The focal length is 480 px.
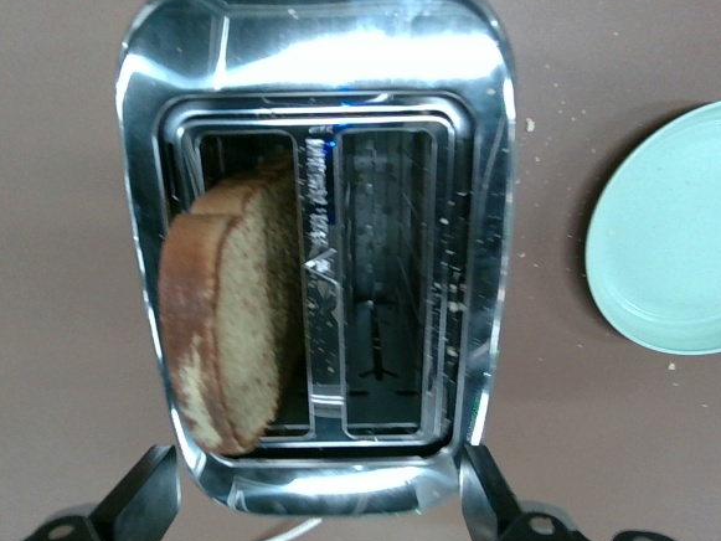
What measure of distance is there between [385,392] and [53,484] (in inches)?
16.49

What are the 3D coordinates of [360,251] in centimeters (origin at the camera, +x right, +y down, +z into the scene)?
(0.0, -0.9, 22.3)

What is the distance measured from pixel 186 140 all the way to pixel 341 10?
0.072 m

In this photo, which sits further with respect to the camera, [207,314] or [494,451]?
[494,451]

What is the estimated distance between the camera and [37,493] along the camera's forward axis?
1.533 ft

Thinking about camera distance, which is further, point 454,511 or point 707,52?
point 454,511

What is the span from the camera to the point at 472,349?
211 millimetres

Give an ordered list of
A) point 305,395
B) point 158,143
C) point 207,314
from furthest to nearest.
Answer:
point 305,395
point 158,143
point 207,314

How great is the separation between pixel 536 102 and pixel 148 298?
0.968ft

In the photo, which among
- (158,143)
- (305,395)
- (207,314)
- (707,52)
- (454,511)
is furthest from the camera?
(454,511)

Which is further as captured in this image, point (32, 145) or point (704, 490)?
point (704, 490)

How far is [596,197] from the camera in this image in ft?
1.224

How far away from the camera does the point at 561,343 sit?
41.8 cm

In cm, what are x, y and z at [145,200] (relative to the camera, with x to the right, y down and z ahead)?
(-8.3, -2.7, 18.4)

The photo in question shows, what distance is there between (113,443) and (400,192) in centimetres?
40.0

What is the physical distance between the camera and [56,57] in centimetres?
33.2

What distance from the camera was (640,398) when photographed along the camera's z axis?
0.439 metres

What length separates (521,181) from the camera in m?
0.369

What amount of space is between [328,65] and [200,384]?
0.117 meters

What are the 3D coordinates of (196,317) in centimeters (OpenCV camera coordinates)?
(-5.2, 1.5, 15.1)

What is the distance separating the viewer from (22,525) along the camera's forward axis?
18.99 inches

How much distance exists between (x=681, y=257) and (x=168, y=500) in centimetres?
40.6

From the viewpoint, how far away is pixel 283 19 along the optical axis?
0.534ft
